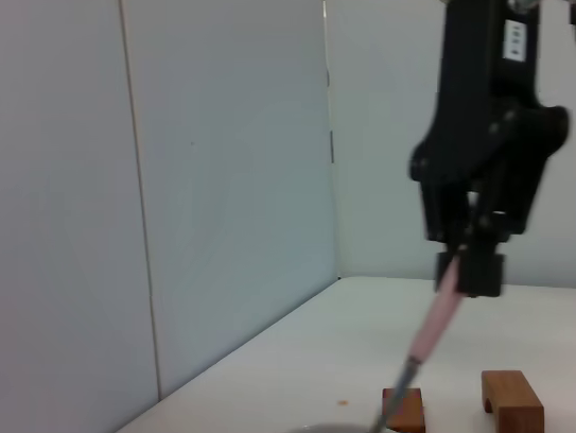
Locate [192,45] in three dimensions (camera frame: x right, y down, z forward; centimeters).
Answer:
(-8.4, -15.1, 57.2)

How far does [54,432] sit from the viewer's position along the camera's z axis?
0.438 meters

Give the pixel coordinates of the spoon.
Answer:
[434,325]

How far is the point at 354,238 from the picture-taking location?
871 millimetres

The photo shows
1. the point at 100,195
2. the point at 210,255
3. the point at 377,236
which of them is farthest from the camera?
the point at 377,236

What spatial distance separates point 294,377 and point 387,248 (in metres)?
0.330

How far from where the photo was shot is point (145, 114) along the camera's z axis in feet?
1.696

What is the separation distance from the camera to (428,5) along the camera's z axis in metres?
0.777

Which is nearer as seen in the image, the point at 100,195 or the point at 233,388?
the point at 100,195

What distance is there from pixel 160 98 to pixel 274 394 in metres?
0.262

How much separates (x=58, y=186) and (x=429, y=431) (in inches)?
12.08

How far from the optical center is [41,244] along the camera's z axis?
426 millimetres

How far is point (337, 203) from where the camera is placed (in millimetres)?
870

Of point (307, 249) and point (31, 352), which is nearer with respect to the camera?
point (31, 352)

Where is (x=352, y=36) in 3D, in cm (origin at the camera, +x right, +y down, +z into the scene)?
(8.2, -22.8, 81.9)

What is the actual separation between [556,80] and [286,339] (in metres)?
0.422

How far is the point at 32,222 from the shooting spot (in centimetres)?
41.9

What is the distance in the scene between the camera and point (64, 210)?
0.443m
